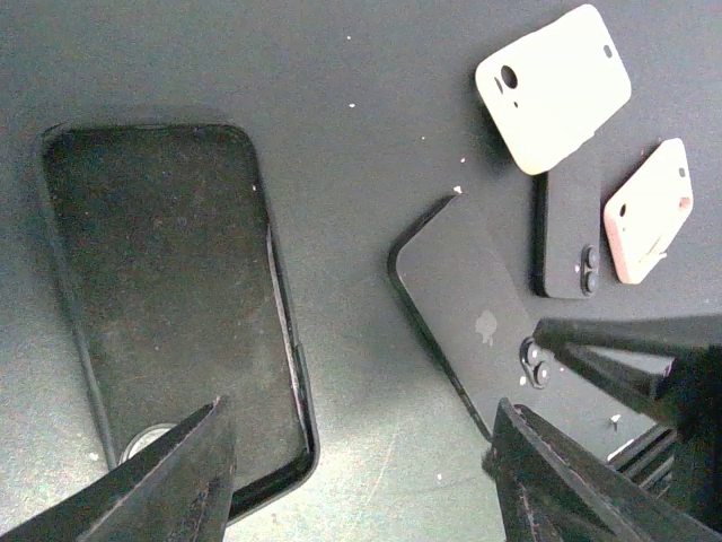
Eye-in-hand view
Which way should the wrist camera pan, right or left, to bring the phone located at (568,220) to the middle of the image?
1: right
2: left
1
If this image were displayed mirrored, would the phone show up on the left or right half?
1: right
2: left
2
